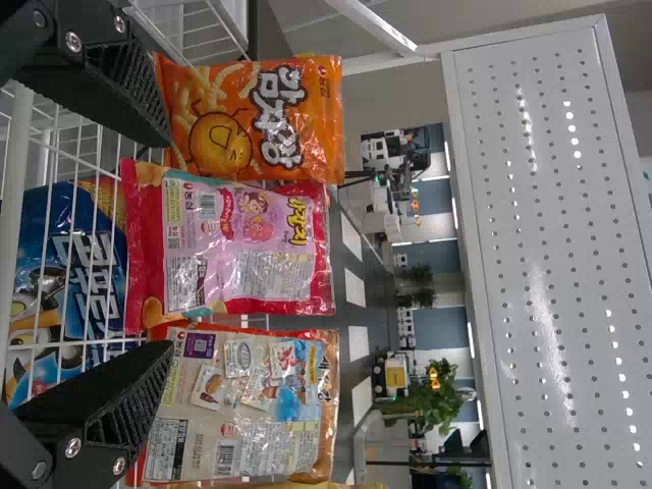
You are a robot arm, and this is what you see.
> What's the z-distance of point x=592, y=220 from the camera? (in centimetres) Answer in a sentence.
Point x=592, y=220 is at a depth of 43.5 cm.
> Estimate the distance from the camera to point x=75, y=322. (in centimetres) Answer in a sentence.
The photo places point x=75, y=322 at a depth of 43.1 cm.
> What's the z-distance of point x=5, y=272 from the camera? (in centimetres) Answer in a sentence.
Judging by eye, point x=5, y=272 is 28.7 cm from the camera.
> Okay, how far behind point x=163, y=128 does point x=518, y=145 sit? (in centimetres) Answer in a sentence.
Measured from the camera, point x=518, y=145 sits behind point x=163, y=128 by 32.5 cm.
> Give me the depth of point x=595, y=248. (in centimetres) Answer in a sentence.
The scene depth at point x=595, y=248 is 42.9 cm.
> Determine the distance from point x=595, y=248 to point x=293, y=181. (in centimetres) Answer in a sentence.
The segment joining point x=595, y=248 and point x=293, y=181 has a length of 35.5 cm.
> Estimate how far from the lens point x=293, y=181 is. (in centimetres) Answer in a sentence.
The camera is separated from point x=293, y=181 by 51.8 cm.
> What is the Euclidean distance between point x=5, y=272 and point x=75, y=322? (in centimetres) Answer in a sentence.
The vector from point x=5, y=272 to point x=75, y=322 has a length of 16.2 cm.
